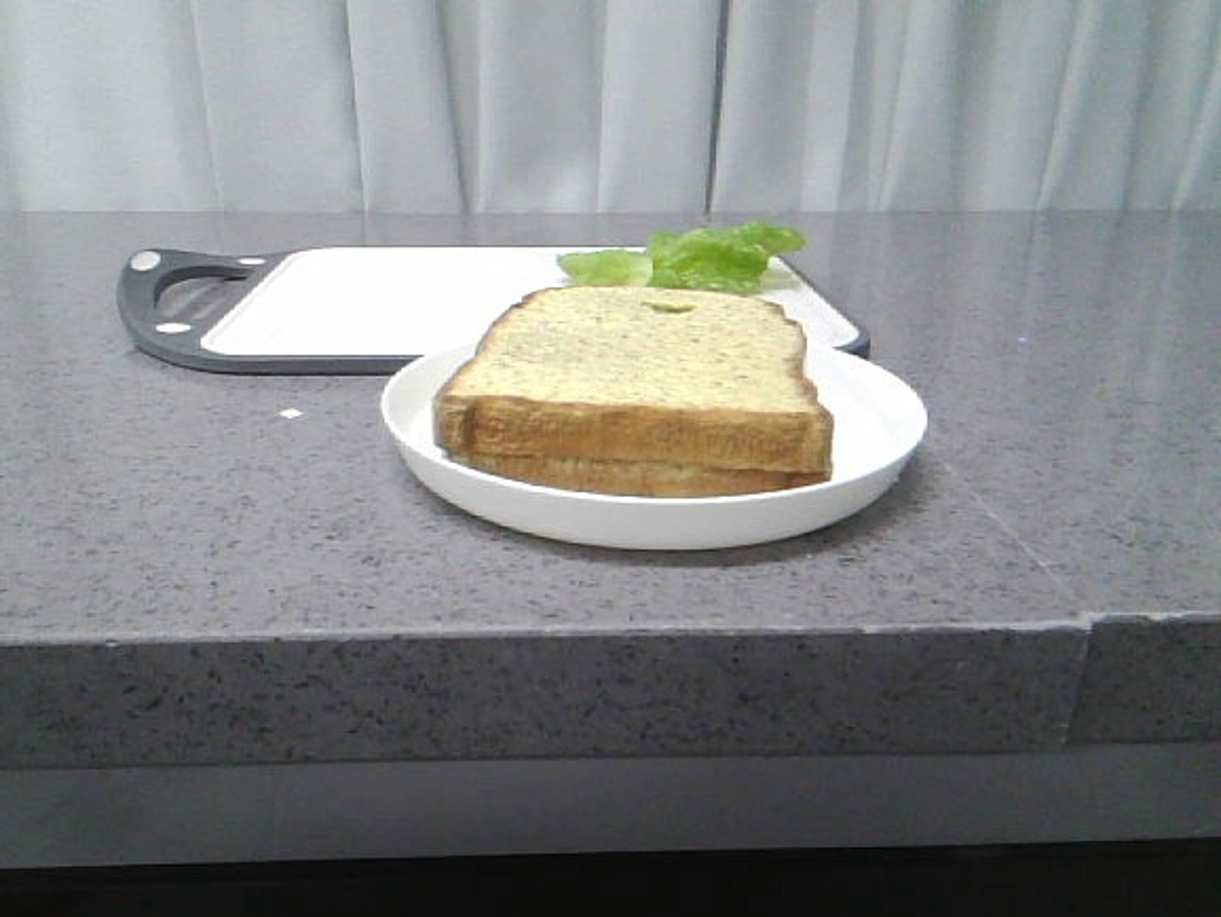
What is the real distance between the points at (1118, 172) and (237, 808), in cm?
86.7
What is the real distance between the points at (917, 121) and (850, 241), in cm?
10.5
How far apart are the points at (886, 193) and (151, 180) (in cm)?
60.3
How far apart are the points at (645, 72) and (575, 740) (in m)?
0.665
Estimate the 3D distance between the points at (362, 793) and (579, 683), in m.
0.081
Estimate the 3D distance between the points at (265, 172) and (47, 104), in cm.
17.9
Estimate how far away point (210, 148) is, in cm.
82.6
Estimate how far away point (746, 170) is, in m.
0.836
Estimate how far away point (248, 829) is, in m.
0.307
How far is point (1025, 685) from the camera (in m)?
0.271
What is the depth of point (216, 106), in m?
0.808
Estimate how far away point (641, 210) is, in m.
0.847
